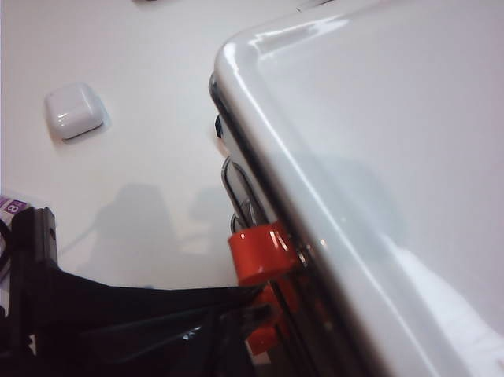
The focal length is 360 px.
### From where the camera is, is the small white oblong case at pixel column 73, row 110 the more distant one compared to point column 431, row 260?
Yes

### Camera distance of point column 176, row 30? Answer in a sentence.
Point column 176, row 30 sits 15.8 inches from the camera.

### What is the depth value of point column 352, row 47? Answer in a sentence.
From where the picture was taken, point column 352, row 47 is about 4.6 inches away.

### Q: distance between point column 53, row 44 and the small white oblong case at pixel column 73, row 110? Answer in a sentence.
The estimated distance from the small white oblong case at pixel column 73, row 110 to point column 53, row 44 is 5.8 inches.

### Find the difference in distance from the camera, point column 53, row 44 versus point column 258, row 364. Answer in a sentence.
Point column 53, row 44 is farther from the camera than point column 258, row 364 by 7.4 inches.

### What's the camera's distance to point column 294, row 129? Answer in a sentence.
Looking through the camera, point column 294, row 129 is about 3.9 inches away.

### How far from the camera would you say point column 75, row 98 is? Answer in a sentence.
Point column 75, row 98 appears at a camera distance of 12.5 inches.

